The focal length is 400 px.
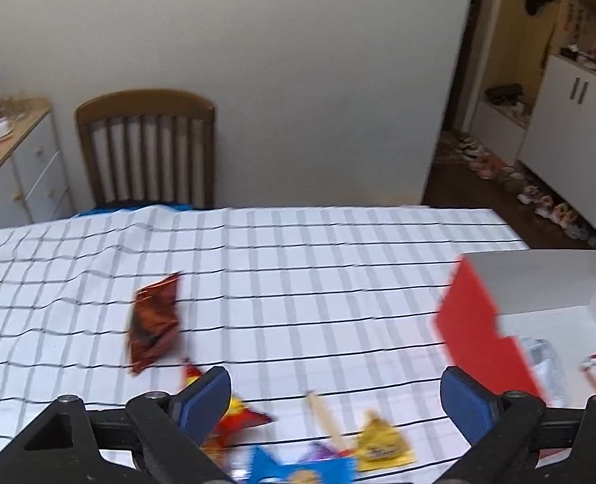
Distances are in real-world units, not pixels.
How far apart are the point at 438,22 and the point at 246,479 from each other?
129.2 centimetres

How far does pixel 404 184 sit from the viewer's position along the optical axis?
1452 mm

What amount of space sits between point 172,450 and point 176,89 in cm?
117.2

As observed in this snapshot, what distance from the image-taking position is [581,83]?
5.732ft

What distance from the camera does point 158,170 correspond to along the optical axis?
1170 millimetres

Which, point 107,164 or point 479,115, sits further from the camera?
point 479,115

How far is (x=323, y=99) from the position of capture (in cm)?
119.6

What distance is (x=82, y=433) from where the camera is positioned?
0.077 meters

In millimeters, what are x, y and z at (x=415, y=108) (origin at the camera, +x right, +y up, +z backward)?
(387, 458, -1266)

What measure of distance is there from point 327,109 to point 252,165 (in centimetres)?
29.9

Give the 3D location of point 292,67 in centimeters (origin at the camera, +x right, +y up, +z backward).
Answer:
(-2.4, 51.9, -111.4)

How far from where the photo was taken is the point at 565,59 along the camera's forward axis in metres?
1.837

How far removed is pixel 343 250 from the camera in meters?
0.557

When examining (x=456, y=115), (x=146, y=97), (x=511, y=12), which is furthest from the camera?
(x=456, y=115)

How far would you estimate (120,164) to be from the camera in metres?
1.161

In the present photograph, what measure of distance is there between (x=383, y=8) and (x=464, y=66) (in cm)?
211.7

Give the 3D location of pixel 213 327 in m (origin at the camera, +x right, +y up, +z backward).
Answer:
(-0.096, -0.093, -0.435)

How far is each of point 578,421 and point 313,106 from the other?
1.221 meters

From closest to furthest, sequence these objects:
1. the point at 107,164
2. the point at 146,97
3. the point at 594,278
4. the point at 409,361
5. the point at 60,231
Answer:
the point at 409,361 → the point at 594,278 → the point at 60,231 → the point at 146,97 → the point at 107,164

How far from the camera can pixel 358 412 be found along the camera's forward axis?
360 mm

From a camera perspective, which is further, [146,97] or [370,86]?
[370,86]

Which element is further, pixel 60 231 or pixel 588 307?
pixel 60 231

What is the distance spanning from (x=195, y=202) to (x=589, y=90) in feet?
6.977
